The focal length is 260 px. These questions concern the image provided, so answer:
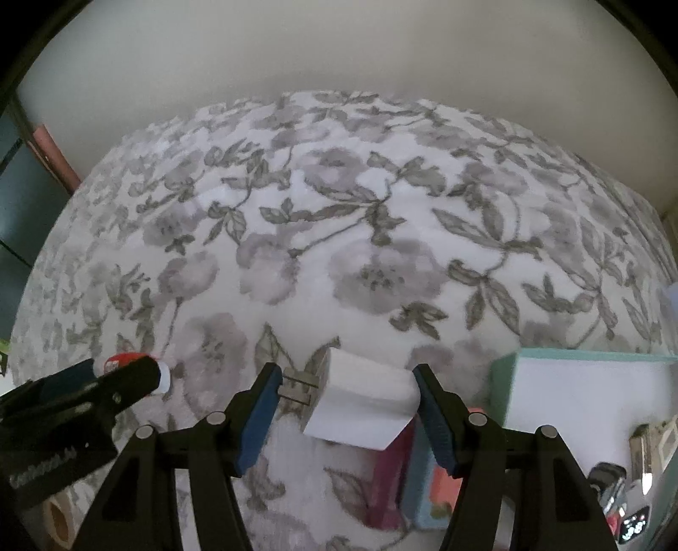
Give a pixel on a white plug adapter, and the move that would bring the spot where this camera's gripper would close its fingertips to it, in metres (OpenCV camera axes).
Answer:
(364,399), offset (0.007, 0.002, -0.034)

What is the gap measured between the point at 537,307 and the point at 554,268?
0.141 feet

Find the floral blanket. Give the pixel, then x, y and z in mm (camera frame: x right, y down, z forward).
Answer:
(339,211), at (-3, -66, 190)

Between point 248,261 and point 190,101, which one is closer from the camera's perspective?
point 248,261

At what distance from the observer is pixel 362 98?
0.893 ft

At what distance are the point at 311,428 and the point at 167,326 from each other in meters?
0.14

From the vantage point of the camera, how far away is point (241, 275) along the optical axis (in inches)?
6.95

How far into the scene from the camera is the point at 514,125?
0.775 feet

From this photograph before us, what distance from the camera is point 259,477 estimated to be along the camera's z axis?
122mm

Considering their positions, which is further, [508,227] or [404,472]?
[508,227]

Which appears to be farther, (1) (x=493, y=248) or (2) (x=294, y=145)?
(2) (x=294, y=145)

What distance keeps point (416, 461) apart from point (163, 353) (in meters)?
0.18

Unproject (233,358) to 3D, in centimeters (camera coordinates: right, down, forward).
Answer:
(-7.0, 3.8, 15.3)

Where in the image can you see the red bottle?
[123,360]

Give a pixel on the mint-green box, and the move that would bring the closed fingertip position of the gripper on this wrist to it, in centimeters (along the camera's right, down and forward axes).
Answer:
(504, 381), offset (8.2, 0.7, -1.7)

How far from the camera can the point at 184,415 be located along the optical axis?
0.457 feet

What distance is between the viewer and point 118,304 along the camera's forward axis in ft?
0.59

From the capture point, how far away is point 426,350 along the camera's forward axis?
14.5 centimetres

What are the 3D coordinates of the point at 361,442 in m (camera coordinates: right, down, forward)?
(0.008, 0.062, 0.101)

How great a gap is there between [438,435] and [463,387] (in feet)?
0.23

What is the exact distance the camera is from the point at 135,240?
0.20 metres
